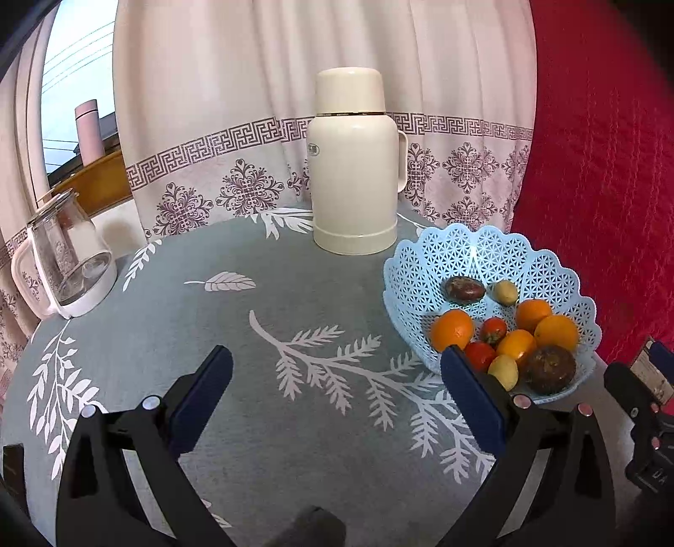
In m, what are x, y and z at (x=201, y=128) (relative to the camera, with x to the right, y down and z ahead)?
(-0.261, -0.289, 0.402)

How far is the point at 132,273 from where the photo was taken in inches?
13.62

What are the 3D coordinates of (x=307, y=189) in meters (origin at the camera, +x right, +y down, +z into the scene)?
(-0.060, -0.191, 0.554)

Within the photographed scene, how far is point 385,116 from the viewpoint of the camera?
0.906 feet

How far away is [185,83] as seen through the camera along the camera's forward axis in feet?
1.090

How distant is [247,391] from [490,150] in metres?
0.887

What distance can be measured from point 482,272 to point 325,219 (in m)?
0.210

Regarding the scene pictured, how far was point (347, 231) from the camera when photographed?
0.333m

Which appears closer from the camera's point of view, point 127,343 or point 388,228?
point 127,343

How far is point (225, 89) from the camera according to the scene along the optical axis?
36.8 centimetres

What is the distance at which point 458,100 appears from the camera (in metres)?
0.518

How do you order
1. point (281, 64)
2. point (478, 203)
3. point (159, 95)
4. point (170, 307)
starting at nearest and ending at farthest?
point (170, 307)
point (159, 95)
point (281, 64)
point (478, 203)

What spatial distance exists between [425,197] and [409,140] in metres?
0.239

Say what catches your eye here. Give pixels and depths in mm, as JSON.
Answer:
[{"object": "cream thermos jug", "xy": [355, 176], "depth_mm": 295}, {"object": "grey leaf-print tablecloth", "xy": [269, 336], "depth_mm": 233}, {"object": "light blue lattice basket", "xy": [458, 252], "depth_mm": 270}, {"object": "patterned curtain", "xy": [252, 126], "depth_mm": 421}]

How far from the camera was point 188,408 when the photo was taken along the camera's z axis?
68 millimetres

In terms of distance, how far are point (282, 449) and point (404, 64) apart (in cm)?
65.2

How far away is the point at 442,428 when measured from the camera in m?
0.150

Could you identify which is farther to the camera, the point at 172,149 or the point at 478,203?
the point at 478,203
